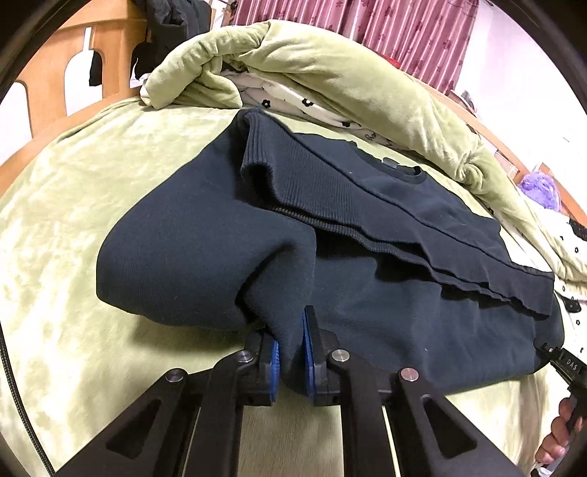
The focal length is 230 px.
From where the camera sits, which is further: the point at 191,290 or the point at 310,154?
the point at 310,154

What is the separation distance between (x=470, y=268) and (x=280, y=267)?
0.640ft

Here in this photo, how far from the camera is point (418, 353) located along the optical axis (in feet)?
0.41

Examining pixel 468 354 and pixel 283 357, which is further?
pixel 468 354

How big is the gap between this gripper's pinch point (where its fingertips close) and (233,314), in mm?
45

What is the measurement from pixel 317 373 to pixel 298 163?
0.11m

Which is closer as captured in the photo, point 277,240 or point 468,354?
point 277,240

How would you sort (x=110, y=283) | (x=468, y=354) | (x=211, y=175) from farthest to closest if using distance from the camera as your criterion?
(x=468, y=354) > (x=211, y=175) > (x=110, y=283)

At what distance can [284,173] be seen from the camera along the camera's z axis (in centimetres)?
11.8

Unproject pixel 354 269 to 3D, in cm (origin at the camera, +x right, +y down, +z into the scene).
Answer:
(4.5, 1.0, 15.2)

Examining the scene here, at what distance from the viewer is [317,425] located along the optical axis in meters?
0.11

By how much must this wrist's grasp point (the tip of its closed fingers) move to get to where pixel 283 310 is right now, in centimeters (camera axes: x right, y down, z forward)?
(-0.2, -1.2, -3.7)

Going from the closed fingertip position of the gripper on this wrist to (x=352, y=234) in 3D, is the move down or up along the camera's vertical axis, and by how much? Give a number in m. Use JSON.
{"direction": "up", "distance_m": 0.048}

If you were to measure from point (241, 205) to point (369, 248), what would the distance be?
3.38 inches

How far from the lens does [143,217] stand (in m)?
0.08

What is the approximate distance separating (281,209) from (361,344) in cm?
9.3

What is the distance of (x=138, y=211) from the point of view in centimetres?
8.5

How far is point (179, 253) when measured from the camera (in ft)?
0.27

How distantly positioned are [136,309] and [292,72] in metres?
0.53

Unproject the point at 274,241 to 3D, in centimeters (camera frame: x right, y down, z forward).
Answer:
(-0.7, -0.6, 9.9)

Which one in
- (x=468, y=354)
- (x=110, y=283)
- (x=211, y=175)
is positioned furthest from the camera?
(x=468, y=354)

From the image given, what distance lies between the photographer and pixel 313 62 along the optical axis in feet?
1.16

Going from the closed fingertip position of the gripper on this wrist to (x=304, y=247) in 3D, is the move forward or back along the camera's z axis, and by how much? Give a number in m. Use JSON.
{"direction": "back", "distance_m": 0.024}

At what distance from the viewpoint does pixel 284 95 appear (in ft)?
1.43

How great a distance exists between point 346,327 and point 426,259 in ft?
0.28

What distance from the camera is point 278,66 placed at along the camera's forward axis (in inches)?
14.87

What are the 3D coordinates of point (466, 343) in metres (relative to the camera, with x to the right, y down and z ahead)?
(0.156, 0.078, 0.143)
